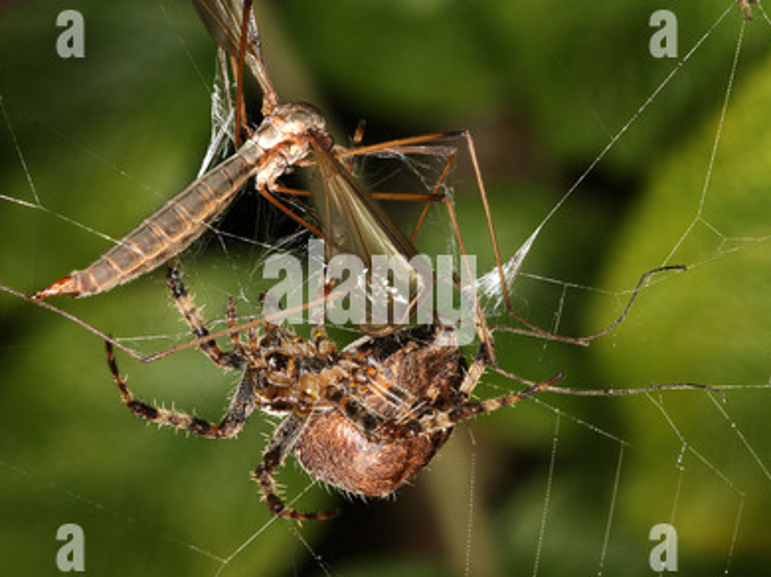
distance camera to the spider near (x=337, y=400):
8.7cm
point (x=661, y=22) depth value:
9.1cm
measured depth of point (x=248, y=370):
9.3cm
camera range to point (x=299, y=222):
9.2cm
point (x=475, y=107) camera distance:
10.0cm
